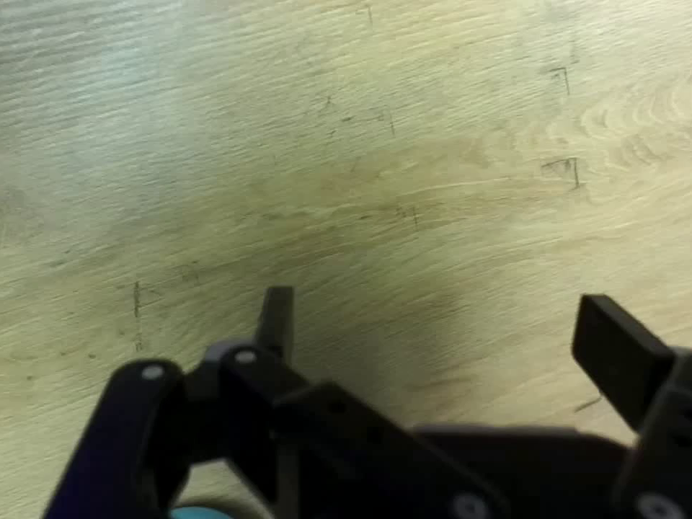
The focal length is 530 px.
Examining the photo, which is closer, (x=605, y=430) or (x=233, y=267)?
(x=233, y=267)

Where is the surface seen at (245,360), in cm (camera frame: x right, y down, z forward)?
(-2.2, 2.2, 11.3)

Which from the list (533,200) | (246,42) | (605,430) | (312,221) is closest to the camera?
(246,42)

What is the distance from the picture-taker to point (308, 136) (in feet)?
1.033

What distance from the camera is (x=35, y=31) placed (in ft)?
0.856

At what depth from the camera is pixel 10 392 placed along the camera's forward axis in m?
0.298

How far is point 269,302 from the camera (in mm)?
142

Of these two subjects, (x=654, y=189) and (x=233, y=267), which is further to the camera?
(x=654, y=189)

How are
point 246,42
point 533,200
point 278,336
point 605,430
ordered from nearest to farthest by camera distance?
point 278,336
point 246,42
point 533,200
point 605,430

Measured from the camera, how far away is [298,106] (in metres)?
0.309

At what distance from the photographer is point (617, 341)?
0.139 m

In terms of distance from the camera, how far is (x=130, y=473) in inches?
3.19

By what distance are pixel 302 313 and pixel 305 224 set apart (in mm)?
59

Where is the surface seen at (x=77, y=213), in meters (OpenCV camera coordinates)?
(-0.148, -0.025, 0.287)

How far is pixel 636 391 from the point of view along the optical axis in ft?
0.431

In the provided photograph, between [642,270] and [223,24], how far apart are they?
351 mm

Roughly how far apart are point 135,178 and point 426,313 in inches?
8.17

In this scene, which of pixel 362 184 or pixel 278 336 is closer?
pixel 278 336

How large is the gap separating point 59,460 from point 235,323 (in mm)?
134

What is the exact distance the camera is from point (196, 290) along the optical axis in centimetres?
31.7

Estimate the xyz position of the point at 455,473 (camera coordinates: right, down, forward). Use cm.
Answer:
(1.5, 3.0, 7.5)

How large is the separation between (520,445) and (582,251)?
0.336m

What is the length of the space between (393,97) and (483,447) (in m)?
0.267
